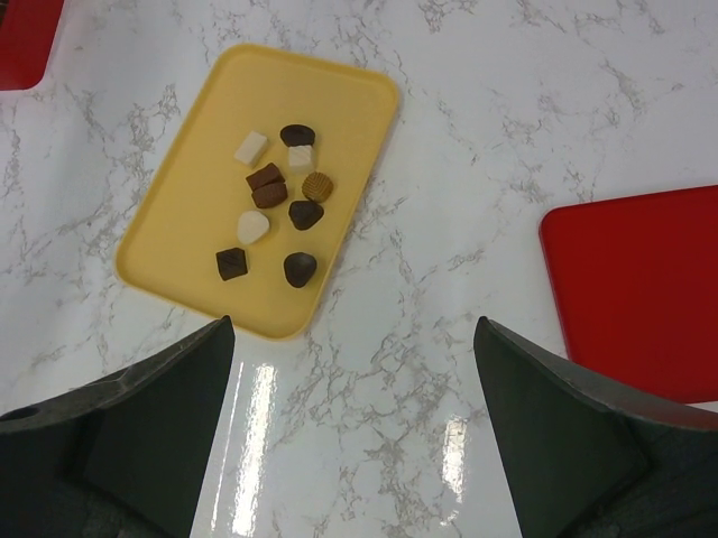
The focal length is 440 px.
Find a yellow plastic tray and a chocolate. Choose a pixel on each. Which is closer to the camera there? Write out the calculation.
Yellow plastic tray: at (260, 89), depth ≈ 49.7 cm
Chocolate: at (300, 263), depth ≈ 40.9 cm
Depths: 40.9 < 49.7
Closer: chocolate
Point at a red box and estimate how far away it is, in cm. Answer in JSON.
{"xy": [28, 21], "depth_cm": 52.4}
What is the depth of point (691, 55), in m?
0.45
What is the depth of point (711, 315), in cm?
37.2
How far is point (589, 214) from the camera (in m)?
0.41
